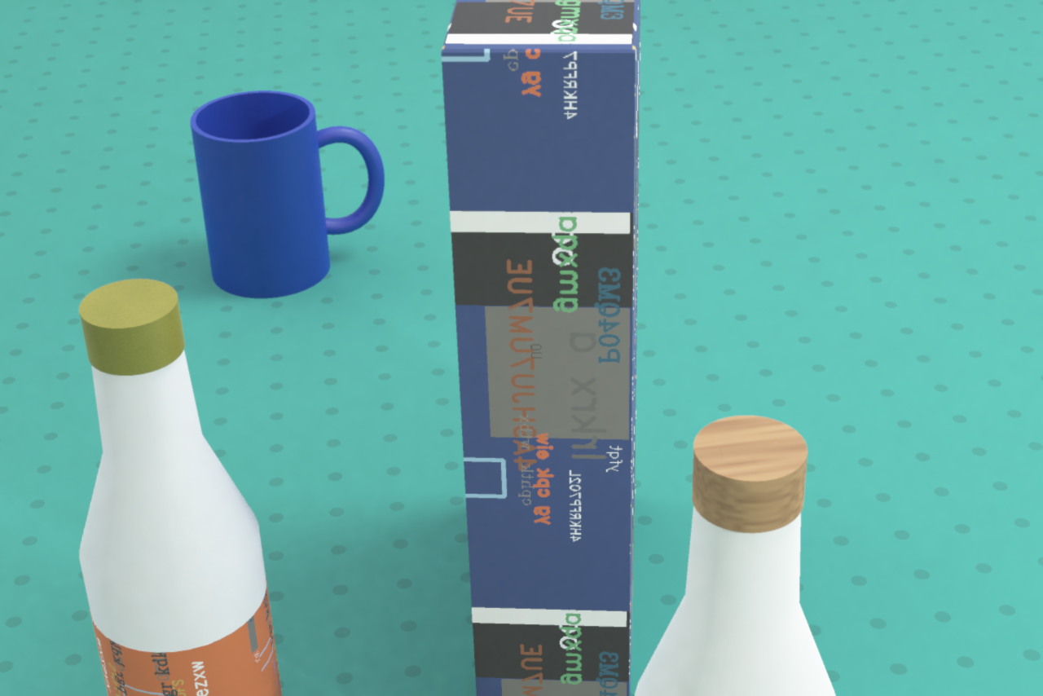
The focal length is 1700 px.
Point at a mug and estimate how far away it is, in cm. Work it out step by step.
Location: (271, 191)
Endpoints: (279, 91), (307, 288)
Span in pixels = sqrt((307 - 279)^2 + (288 - 91)^2) = 199 px
Actual span: about 11.6 cm
Distance = focal length * actual span / span in pixels = 1700 * 11.6 / 199 = 99.1 cm
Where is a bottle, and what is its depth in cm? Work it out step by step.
Location: (166, 518)
Endpoints: (90, 504), (234, 483)
Span in pixels = sqrt((234 - 90)^2 + (504 - 483)^2) = 146 px
Actual span: about 4.6 cm
Distance = focal length * actual span / span in pixels = 1700 * 4.6 / 146 = 53.6 cm
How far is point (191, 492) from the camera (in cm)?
54.5
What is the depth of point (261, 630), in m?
0.582
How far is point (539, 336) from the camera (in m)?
0.554
